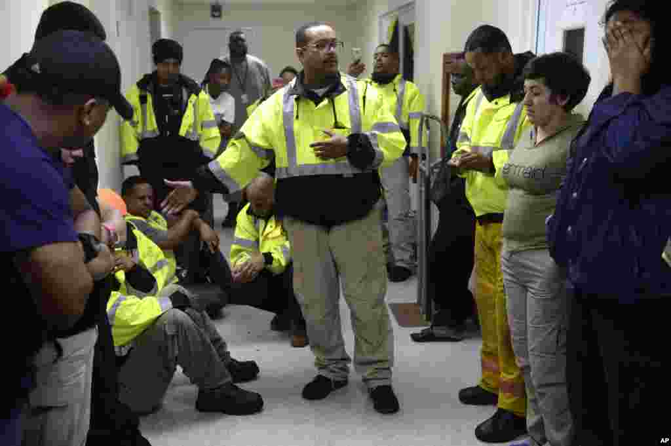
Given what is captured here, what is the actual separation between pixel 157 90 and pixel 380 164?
2.15m

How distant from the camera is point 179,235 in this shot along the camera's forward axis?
3.51m

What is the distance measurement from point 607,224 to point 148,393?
1.92 meters

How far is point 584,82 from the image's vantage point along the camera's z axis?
208 cm

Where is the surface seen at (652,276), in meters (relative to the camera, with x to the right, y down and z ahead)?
(0.66, 0.11, 1.37)

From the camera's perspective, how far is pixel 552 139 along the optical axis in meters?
2.11

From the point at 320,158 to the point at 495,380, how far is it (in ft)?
3.85

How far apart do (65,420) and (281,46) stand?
9.43 meters

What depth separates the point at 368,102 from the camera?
2.73 metres

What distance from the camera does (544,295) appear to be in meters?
2.05

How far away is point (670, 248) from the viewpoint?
4.41 ft

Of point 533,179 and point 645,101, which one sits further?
point 533,179

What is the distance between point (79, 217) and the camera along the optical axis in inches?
60.6

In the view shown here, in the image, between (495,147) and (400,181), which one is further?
(400,181)

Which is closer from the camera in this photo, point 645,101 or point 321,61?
point 645,101

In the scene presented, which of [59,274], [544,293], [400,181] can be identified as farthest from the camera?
[400,181]

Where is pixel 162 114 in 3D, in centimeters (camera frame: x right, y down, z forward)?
(-112, -70, 427)

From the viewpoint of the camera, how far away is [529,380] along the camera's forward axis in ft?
7.32

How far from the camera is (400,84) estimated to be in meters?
4.81

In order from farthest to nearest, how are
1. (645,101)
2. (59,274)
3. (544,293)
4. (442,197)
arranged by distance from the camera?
(442,197)
(544,293)
(645,101)
(59,274)

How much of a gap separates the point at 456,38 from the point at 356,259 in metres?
2.23

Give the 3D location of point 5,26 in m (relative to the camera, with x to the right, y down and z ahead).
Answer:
(-1.29, -0.77, 2.58)

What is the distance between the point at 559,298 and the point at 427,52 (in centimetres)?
319
